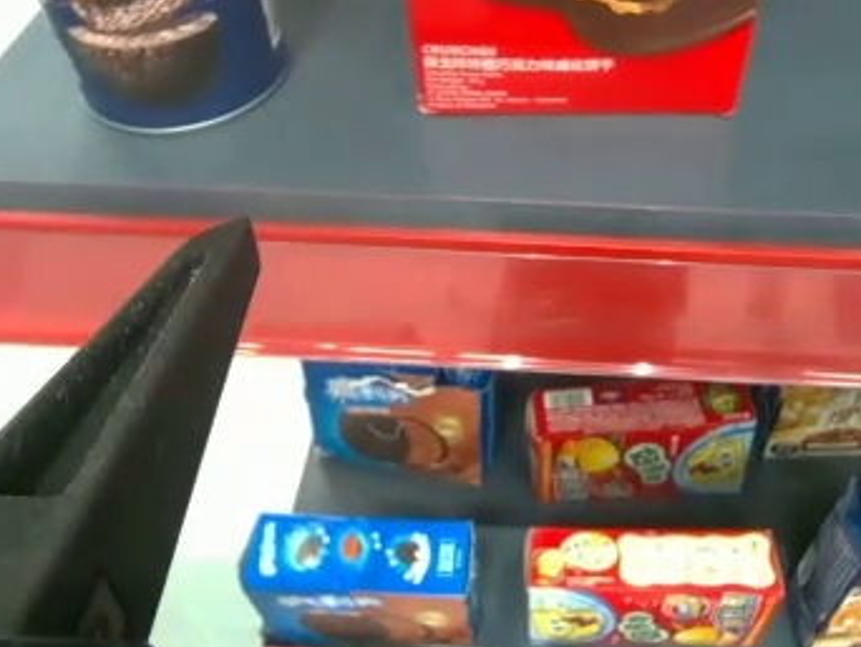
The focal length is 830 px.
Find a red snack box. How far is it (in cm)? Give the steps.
Pixel: (625, 585)
Endpoints: (529, 585), (781, 589)
Size in the image = √((781 − 529)² + (589 − 585)²) = 252 px
True size ≈ 14.6 cm
Depth = focal length × true size ÷ size in the image = 830 × 14.6 ÷ 252 = 48.1 cm
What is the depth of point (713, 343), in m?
0.23
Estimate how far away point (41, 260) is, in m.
0.24
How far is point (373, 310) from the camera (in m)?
0.24
